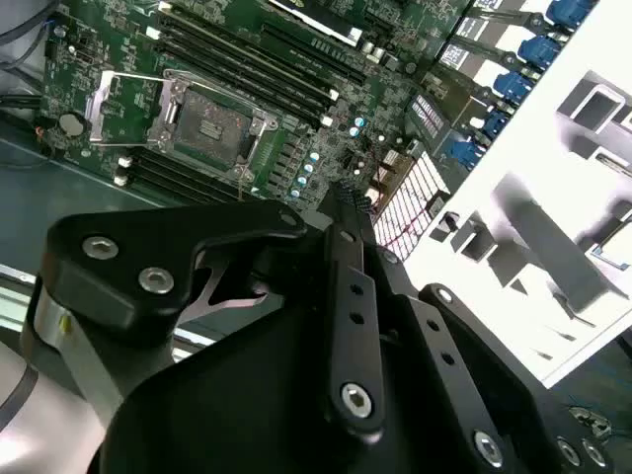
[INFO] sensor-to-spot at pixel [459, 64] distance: 31.3 centimeters
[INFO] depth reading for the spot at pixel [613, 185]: 37.5 centimeters
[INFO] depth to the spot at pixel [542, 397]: 8.7 centimeters
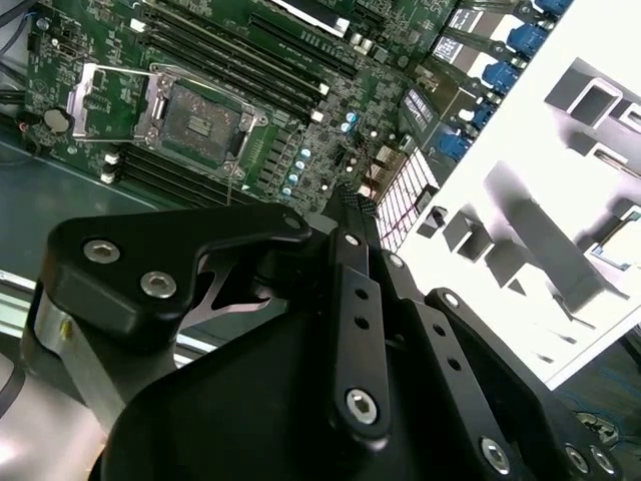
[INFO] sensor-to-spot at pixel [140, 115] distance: 32.8 centimeters
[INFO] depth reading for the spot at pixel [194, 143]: 34.8 centimeters
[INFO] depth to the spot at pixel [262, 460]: 5.7 centimeters
